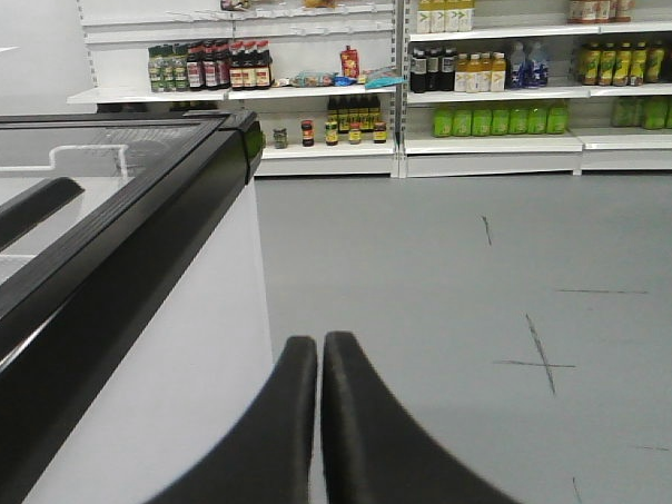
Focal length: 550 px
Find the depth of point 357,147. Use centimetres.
About 303.5 cm.

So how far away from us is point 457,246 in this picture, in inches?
Around 88.0 in.

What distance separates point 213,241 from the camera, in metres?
Somewhere near 0.681 m.

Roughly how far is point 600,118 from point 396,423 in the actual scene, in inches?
~138.3 in

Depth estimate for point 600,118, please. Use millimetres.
3169 mm from the camera.

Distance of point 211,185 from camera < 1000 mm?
yes

